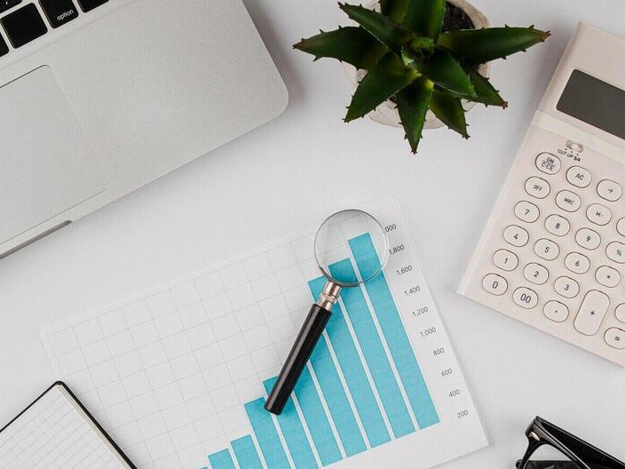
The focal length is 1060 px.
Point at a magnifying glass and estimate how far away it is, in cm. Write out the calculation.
Pixel: (338, 278)
Endpoints: (272, 412), (367, 214)
Apparent span = sqrt((367 - 272)**2 + (412 - 214)**2) = 220 px
Actual span ~ 12.7 cm
Depth = focal length * actual span / apparent span = 1060 * 12.7 / 220 = 61.2 cm
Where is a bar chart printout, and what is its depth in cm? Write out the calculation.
Pixel: (231, 365)
Endpoints: (77, 394), (457, 372)
Apparent span = sqrt((457 - 77)**2 + (394 - 372)**2) = 381 px
Actual span ~ 22.1 cm
Depth = focal length * actual span / apparent span = 1060 * 22.1 / 381 = 61.5 cm
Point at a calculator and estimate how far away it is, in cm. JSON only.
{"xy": [604, 196], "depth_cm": 59.9}
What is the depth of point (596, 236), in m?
0.600
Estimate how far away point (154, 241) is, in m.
0.615
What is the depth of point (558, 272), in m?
0.601
